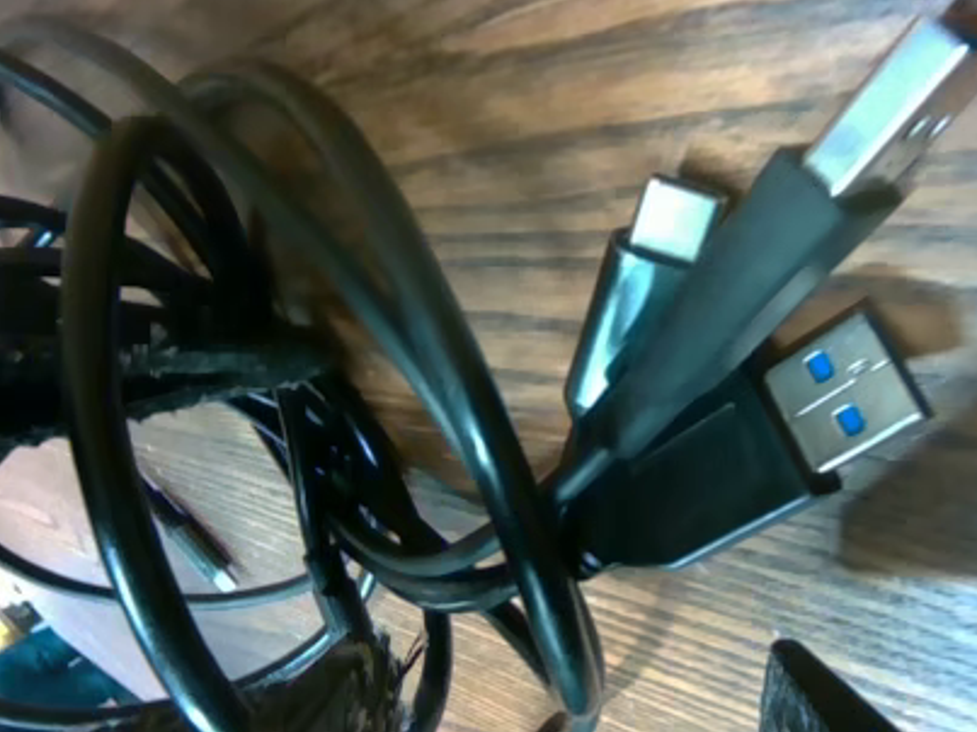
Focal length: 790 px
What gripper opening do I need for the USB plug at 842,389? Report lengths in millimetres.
13
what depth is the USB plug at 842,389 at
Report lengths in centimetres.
8.2
